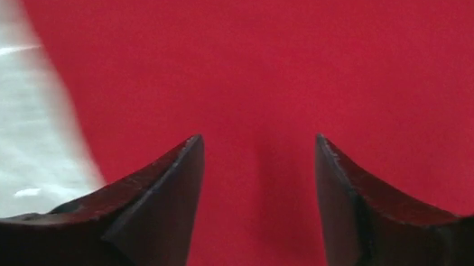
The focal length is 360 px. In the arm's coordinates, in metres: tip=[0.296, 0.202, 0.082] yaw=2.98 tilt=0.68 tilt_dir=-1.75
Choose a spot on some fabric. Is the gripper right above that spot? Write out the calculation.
Fabric: pixel (255, 18)
Spot straight below the gripper: (261, 108)
Offset right in the image ~ -0.003 m
Offset up in the image ~ 0.054 m
Image right, in the arm's axes = (cos(yaw), sin(yaw)) = (cos(2.98), sin(2.98)) = (-0.987, 0.161)
Image up, in the arm's axes = (-sin(yaw), cos(yaw)) = (-0.161, -0.987)
Move = offset right * image right + offset up * image up = -0.003 * (-0.987, 0.161) + 0.054 * (-0.161, -0.987) = (-0.006, -0.054) m
Goal = tip + move = (0.296, 0.202) + (-0.006, -0.054) = (0.290, 0.148) m
Length of the move = sqrt((-0.006)**2 + (-0.054)**2) = 0.054 m
Lined up (within 0.02 m)? 0.054 >= 0.02, so no
